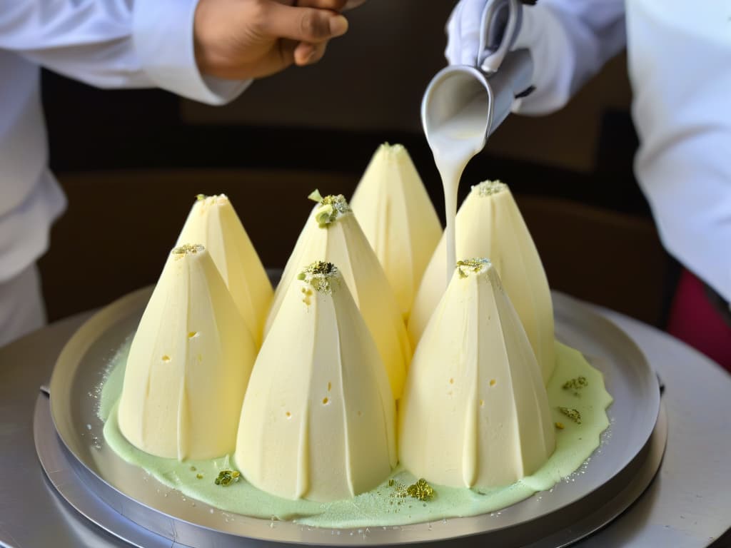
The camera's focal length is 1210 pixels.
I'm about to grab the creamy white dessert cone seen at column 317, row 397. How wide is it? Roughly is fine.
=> 9 cm.
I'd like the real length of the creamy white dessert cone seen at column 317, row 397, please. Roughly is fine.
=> 15 cm.
